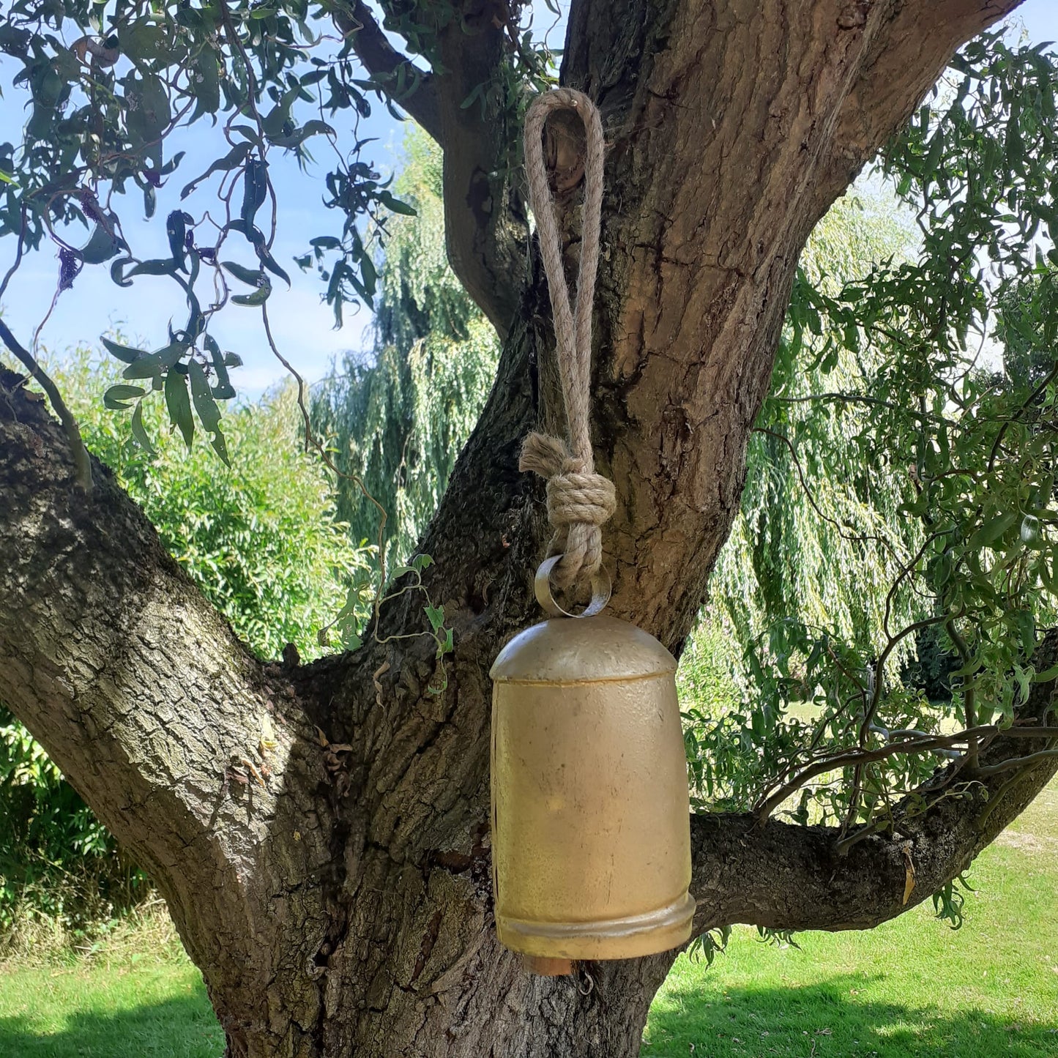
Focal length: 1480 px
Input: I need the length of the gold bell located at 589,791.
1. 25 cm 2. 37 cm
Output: 1.
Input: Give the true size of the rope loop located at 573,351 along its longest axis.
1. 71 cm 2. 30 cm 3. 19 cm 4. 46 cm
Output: 2.
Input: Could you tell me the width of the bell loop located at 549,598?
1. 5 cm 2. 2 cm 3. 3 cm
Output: 1.
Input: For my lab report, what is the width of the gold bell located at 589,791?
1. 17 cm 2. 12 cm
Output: 2.
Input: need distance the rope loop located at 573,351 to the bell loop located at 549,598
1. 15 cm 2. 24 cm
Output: 1.
